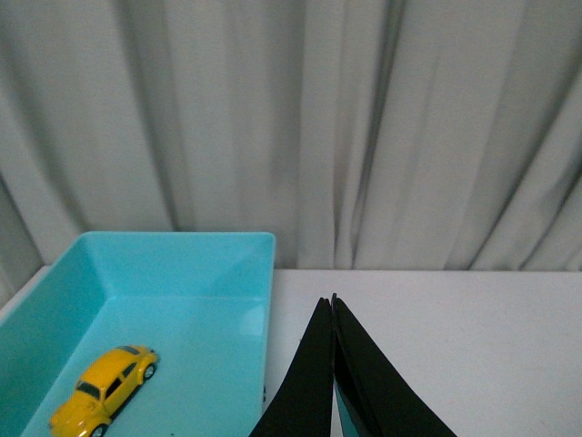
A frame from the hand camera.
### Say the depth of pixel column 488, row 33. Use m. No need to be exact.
0.35 meters

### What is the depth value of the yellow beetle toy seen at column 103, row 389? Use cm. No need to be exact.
33 centimeters

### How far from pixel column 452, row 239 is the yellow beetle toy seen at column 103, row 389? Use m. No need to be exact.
0.45 meters

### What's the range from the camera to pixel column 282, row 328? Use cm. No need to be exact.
46 centimeters

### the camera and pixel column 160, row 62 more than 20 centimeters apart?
yes

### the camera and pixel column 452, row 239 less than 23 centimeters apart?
no

